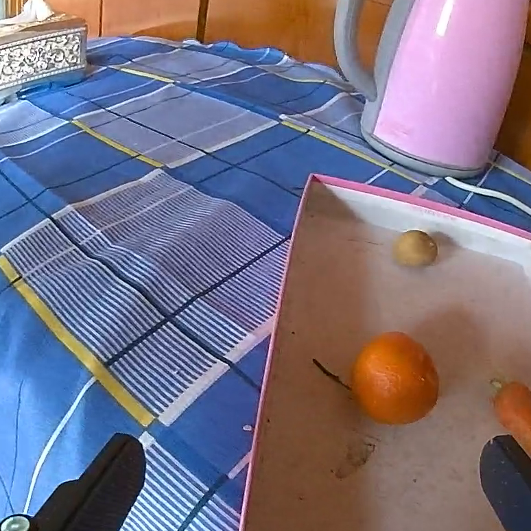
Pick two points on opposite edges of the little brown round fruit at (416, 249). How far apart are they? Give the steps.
Physical size ≈ 3.0 cm
Edge pixels: (392, 249), (438, 249)
Size in the image = 438 − 392 = 46 px
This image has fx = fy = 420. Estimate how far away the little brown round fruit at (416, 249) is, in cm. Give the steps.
Distance = focal length × physical size / size in the image = 420 × 3.0 / 46 = 27.4 cm
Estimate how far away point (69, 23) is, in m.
0.392
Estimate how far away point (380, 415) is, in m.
0.172
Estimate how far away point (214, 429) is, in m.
0.172
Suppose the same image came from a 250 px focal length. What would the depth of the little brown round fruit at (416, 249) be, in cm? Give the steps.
Distance = focal length × physical size / size in the image = 250 × 3.0 / 46 = 16.3 cm
